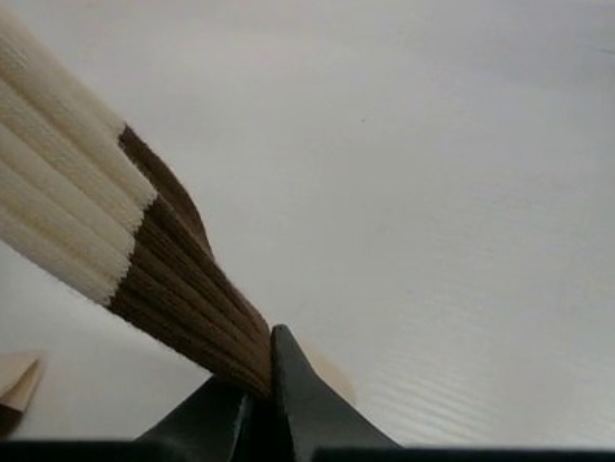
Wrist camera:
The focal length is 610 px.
> Is point (170, 118) in excess of 33 in from the lens? True or false?
false
> Is point (387, 376) in excess of 5 in from the lens? True or false?
true
> Is point (583, 50) in excess of 9 in from the lens? True or false?
true
> Is point (110, 87) in excess of 10 in from the lens? True or false?
true
> Is point (391, 291) in excess of 5.9 in from the lens? True or false?
true
> Is point (411, 102) in excess of 8 in from the lens? True or false?
true
